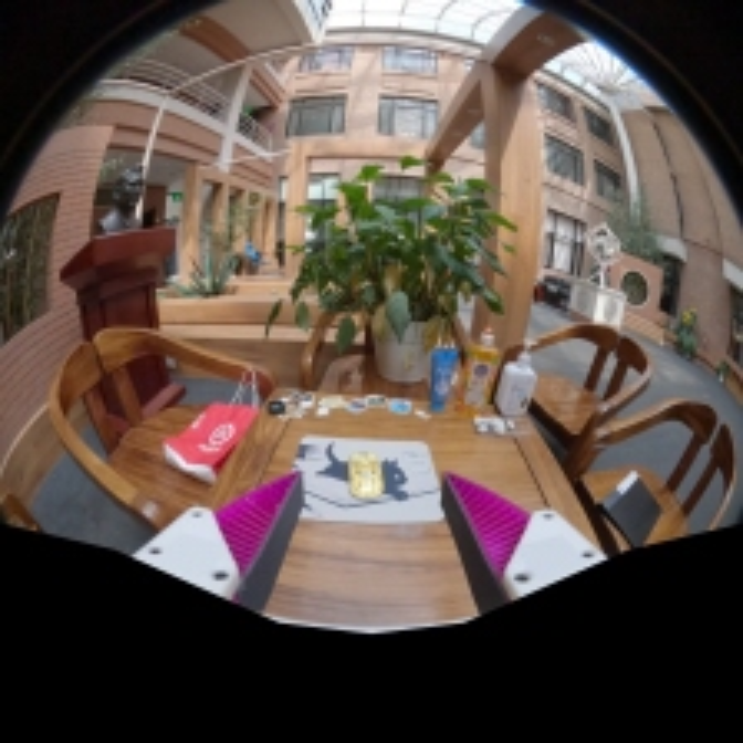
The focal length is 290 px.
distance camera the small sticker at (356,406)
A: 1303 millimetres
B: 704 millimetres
B
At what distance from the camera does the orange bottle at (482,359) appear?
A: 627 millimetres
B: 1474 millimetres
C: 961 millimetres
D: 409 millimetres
A
